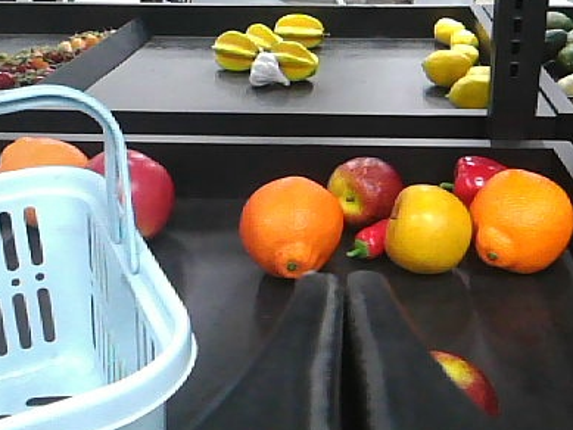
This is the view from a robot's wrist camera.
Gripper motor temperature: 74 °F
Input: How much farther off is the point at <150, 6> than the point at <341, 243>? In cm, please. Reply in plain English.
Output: Just about 79.5 centimeters.
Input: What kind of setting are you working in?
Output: It looks like a produce display with fruit and vegetables on dark shelves.
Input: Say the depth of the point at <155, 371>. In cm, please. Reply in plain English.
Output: That's 32.2 centimeters.
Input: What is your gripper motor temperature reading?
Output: 74 °F
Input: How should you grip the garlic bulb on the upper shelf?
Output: Gently, around the bulb's sides.
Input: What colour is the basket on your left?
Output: The basket is pale blue.
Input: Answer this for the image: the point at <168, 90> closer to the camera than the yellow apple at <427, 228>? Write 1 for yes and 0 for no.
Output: 0
